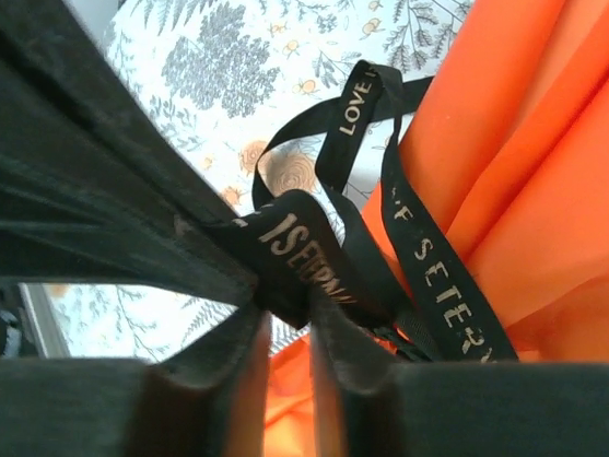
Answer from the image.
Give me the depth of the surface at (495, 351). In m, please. That's 0.162 meters.
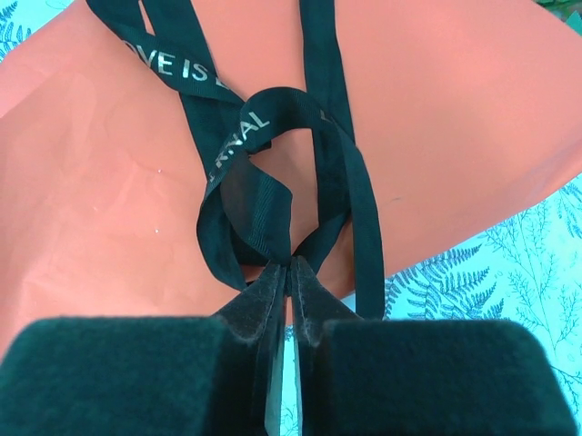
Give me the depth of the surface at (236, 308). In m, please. That's 0.088 meters.
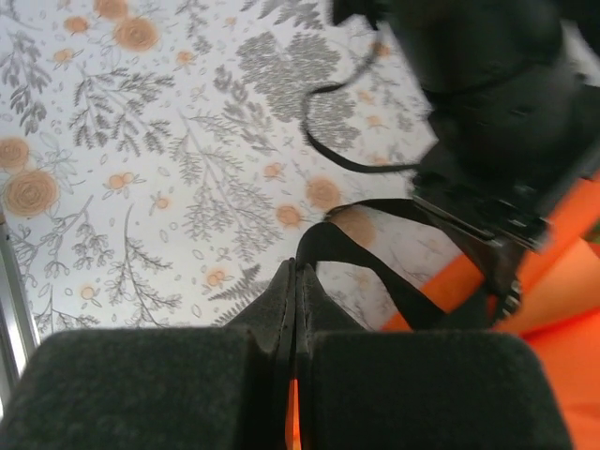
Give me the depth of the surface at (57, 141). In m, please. That's 0.315 meters.
